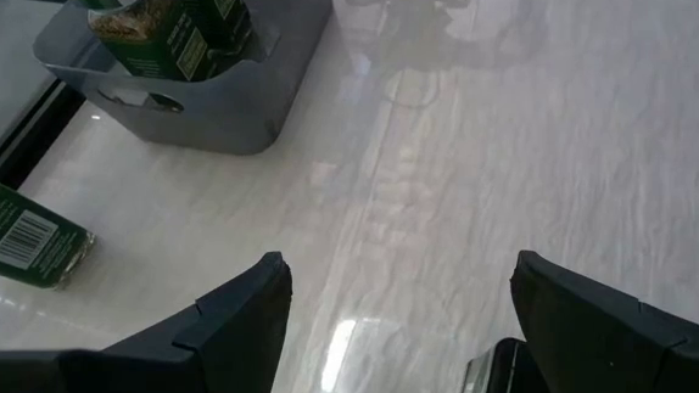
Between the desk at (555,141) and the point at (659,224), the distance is 0.078m.
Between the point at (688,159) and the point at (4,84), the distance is 0.534m.
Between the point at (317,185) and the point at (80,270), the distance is 0.165m.
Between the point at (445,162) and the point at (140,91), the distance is 0.193m.
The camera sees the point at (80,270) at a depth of 0.263m.
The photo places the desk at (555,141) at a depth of 0.260m.
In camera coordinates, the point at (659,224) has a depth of 0.223m.
